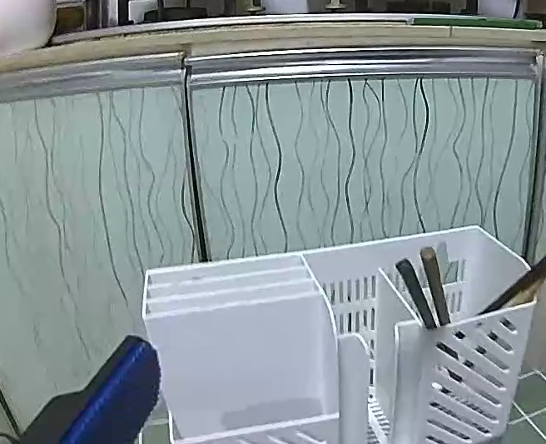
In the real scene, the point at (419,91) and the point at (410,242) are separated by 0.309m, point to point.
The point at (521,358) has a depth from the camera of 0.311m.
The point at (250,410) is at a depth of 0.304m.
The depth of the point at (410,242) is 0.351m.
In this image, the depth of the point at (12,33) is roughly 0.612m.
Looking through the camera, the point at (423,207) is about 0.648m away.
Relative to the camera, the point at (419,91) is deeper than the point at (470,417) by 0.270m.
